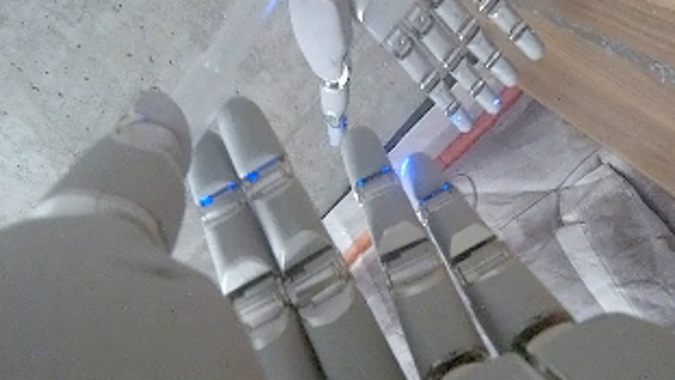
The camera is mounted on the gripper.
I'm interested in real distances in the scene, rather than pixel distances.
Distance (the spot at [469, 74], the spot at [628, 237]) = 352 mm
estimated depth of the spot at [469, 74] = 405 mm
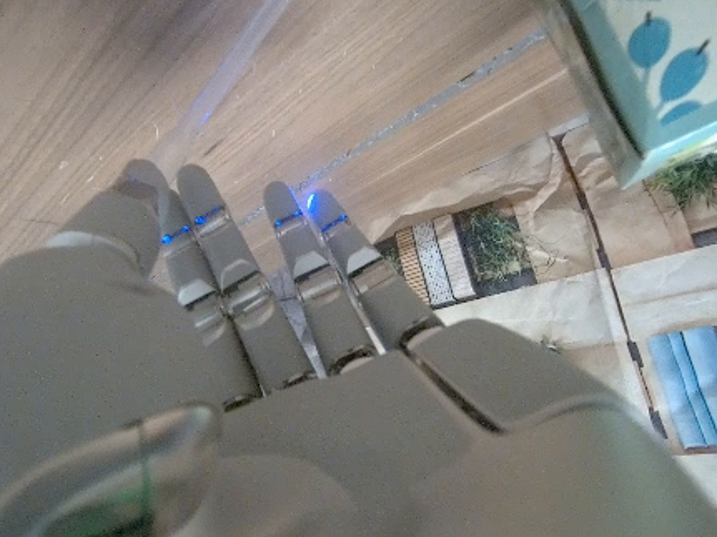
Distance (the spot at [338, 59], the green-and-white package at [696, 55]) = 165 mm
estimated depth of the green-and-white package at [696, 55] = 138 mm
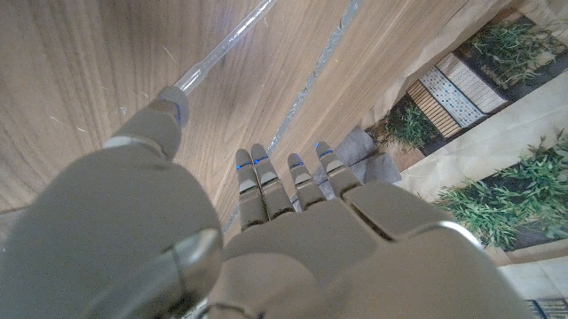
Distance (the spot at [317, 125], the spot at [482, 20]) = 303 mm
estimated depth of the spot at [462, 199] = 362 mm
